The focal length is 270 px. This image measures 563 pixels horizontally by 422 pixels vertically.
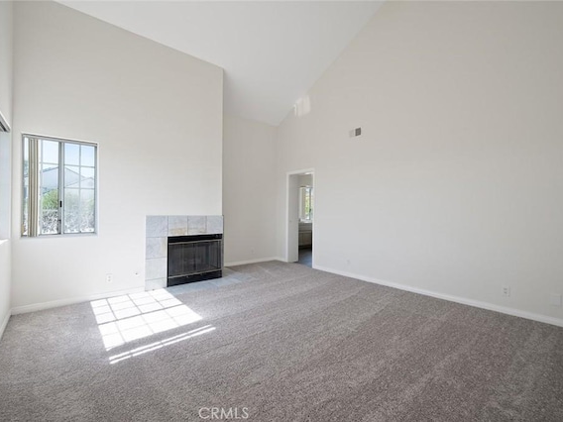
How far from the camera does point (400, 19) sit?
442cm

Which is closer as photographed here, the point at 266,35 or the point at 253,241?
the point at 266,35

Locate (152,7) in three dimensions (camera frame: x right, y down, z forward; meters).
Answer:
(-1.79, -2.81, 3.74)

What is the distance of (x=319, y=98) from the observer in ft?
19.1

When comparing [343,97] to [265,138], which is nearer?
[343,97]

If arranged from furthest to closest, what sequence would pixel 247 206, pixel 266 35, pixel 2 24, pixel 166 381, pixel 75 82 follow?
pixel 247 206
pixel 266 35
pixel 75 82
pixel 2 24
pixel 166 381

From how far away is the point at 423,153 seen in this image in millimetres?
4229

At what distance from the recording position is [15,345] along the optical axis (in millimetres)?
2498

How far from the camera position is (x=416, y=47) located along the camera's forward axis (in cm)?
426

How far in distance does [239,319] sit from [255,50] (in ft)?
14.5

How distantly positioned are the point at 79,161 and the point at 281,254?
4.49 m

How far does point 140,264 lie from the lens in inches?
163

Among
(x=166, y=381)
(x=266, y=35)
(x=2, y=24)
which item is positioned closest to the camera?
(x=166, y=381)

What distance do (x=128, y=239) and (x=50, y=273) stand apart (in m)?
0.96

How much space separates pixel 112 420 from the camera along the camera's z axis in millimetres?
1624

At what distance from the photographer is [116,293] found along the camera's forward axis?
3908 mm

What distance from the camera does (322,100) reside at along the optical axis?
18.9 feet

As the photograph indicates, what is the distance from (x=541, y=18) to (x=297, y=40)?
3276 mm

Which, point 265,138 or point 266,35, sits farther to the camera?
point 265,138

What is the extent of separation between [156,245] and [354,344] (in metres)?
3.24

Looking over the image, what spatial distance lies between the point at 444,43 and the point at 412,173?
1895 millimetres

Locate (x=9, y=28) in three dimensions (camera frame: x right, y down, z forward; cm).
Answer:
(-299, -201, 297)

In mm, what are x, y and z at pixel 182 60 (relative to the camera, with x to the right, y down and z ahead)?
(-1651, -2507, 4542)
